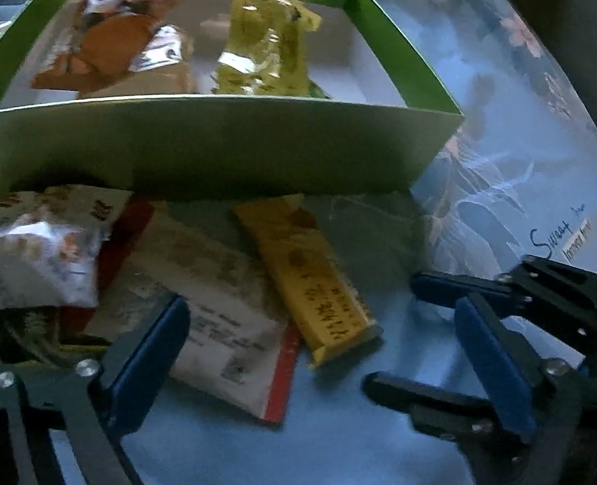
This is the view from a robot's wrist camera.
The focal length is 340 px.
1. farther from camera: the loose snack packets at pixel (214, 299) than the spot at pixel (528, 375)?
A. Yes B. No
A
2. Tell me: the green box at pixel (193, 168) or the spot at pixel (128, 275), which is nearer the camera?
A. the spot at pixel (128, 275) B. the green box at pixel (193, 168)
A
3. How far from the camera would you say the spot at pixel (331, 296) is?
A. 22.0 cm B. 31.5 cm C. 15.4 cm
C
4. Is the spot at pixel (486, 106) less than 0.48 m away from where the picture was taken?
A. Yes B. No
A
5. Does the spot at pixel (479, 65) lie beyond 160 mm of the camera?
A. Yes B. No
A
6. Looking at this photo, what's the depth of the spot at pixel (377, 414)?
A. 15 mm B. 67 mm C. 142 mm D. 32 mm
C
